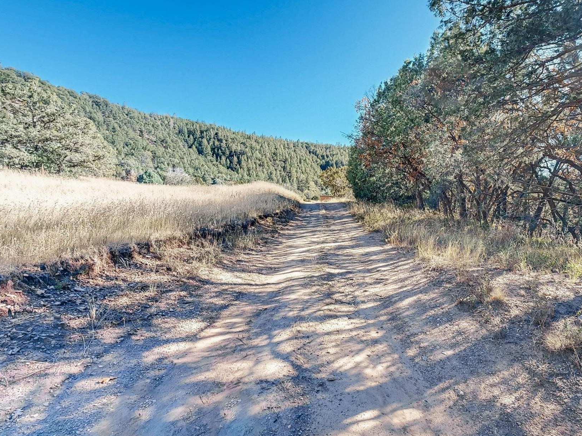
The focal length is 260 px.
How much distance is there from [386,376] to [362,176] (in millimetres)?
18591

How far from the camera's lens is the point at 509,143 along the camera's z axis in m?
6.02

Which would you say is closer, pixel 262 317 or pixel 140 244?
pixel 262 317

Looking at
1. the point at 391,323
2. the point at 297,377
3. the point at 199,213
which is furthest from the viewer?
the point at 199,213

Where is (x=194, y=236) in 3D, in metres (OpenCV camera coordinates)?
(-2.62, 0.50, 6.84)

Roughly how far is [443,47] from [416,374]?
649cm

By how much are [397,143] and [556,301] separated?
957 cm

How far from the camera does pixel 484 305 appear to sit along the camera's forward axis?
3651mm

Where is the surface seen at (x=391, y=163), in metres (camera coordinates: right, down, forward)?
(4.73, -2.58, 12.65)

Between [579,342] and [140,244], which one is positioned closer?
[579,342]

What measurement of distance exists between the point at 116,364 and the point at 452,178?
10936 millimetres

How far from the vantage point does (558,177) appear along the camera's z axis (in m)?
9.25

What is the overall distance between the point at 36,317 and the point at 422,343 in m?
4.39

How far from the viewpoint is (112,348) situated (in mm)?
2704

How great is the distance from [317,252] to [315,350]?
447cm

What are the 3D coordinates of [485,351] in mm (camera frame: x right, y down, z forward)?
(2013, 1389, 2870)

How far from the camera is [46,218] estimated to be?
463cm

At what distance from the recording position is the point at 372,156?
13177 millimetres

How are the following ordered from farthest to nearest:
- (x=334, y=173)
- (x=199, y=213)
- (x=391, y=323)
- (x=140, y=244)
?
(x=334, y=173) → (x=199, y=213) → (x=140, y=244) → (x=391, y=323)

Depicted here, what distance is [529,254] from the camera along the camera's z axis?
511 cm

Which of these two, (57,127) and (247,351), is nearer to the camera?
(247,351)

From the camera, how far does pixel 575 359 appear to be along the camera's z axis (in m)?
2.53

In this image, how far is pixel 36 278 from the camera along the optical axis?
3358mm
